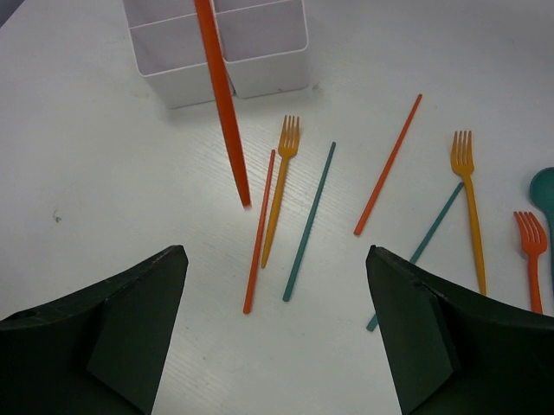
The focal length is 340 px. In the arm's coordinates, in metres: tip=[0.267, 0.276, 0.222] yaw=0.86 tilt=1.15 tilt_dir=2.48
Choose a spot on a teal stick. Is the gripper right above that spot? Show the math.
Teal stick: at (287, 294)
Spot straight below the gripper: (299, 285)
Offset right in the image: about -0.012 m
Offset up in the image: about -0.009 m
Image right, in the arm's axes = (cos(yaw), sin(yaw)) = (cos(0.86), sin(0.86)) = (0.652, 0.758)
Image up, in the arm's axes = (-sin(yaw), cos(yaw)) = (-0.758, 0.652)
Move = offset right * image right + offset up * image up = -0.012 * (0.652, 0.758) + (-0.009) * (-0.758, 0.652) = (-0.001, -0.015) m
New position = tip + move = (0.267, 0.276) + (-0.001, -0.015) = (0.266, 0.261) m
Length of the move = sqrt((-0.001)^2 + (-0.015)^2) = 0.015 m
Lined up (within 0.02 m)? 0.015 < 0.02, so yes
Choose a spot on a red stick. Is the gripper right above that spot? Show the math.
Red stick: at (368, 209)
Spot straight below the gripper: (299, 285)
Offset right in the image: about 0.076 m
Offset up in the image: about 0.080 m
Image right, in the arm's axes = (cos(yaw), sin(yaw)) = (cos(0.86), sin(0.86)) = (0.652, 0.758)
Image up, in the arm's axes = (-sin(yaw), cos(yaw)) = (-0.758, 0.652)
Move = offset right * image right + offset up * image up = 0.076 * (0.652, 0.758) + 0.080 * (-0.758, 0.652) = (-0.011, 0.110) m
New position = tip + move = (0.267, 0.276) + (-0.011, 0.110) = (0.256, 0.386) m
Length of the move = sqrt((-0.011)^2 + 0.110^2) = 0.111 m
Lined up (within 0.02 m)? 0.111 >= 0.02, so no
